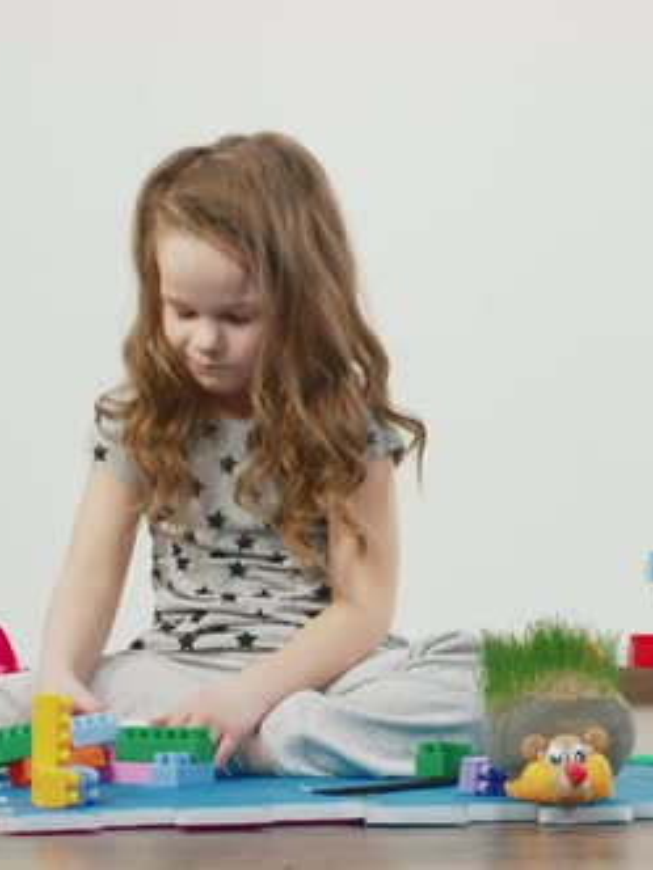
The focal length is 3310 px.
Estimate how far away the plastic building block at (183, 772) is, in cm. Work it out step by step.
Edges: (151, 770), (215, 770)
Physical span ≈ 4.4 cm
Apparent span = 215 - 151 = 64 px
Distance = focal length * physical span / apparent span = 3310 * 4.4 / 64 = 227.6 cm
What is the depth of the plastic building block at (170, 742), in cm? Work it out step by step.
Edges: (114, 743), (215, 744)
Physical span ≈ 6.9 cm
Apparent span = sqrt((215 - 114)^2 + (744 - 743)^2) = 101 px
Distance = focal length * physical span / apparent span = 3310 * 6.9 / 101 = 226.1 cm
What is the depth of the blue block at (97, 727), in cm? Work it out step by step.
Edges: (69, 729), (119, 729)
Physical span ≈ 3.4 cm
Apparent span = 119 - 69 = 50 px
Distance = focal length * physical span / apparent span = 3310 * 3.4 / 50 = 225.1 cm
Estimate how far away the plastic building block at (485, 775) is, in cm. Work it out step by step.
Edges: (457, 777), (507, 777)
Physical span ≈ 3.3 cm
Apparent span = 507 - 457 = 50 px
Distance = focal length * physical span / apparent span = 3310 * 3.3 / 50 = 218.5 cm
